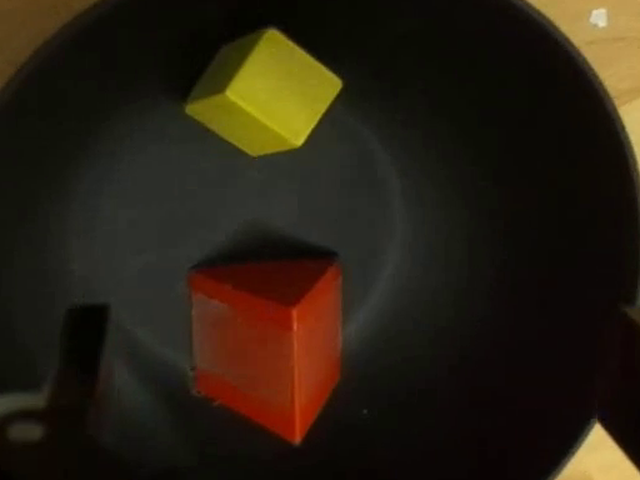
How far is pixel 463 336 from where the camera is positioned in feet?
0.921

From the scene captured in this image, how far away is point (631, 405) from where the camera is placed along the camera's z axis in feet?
0.518

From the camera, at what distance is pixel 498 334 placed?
0.275m

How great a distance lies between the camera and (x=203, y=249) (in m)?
0.268

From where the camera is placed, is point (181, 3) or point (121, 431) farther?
point (121, 431)

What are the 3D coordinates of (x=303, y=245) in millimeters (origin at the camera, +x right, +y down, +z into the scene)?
(-6, 2, 276)

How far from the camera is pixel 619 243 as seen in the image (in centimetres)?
24.2

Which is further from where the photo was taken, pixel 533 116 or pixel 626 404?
pixel 533 116

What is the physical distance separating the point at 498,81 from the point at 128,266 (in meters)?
0.113

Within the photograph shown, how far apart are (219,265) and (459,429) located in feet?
0.278

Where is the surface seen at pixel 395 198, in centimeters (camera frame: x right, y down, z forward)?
(2.2, -1.2, 27.8)

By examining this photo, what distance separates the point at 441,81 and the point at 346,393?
102 mm

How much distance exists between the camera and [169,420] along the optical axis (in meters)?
0.264

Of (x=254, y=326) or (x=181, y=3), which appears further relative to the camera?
(x=254, y=326)

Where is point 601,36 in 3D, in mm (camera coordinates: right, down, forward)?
(81, -60, 284)

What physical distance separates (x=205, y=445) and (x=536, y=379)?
0.096 m

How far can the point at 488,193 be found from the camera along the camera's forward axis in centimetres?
26.6

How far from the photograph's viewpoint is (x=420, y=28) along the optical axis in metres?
0.228

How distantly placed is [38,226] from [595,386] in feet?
0.505

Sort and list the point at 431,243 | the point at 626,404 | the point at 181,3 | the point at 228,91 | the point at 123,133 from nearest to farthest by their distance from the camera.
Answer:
the point at 626,404 → the point at 181,3 → the point at 228,91 → the point at 123,133 → the point at 431,243

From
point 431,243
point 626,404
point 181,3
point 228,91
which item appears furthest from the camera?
point 431,243

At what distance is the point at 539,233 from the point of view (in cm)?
26.1

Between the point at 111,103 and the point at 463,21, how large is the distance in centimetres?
8.9
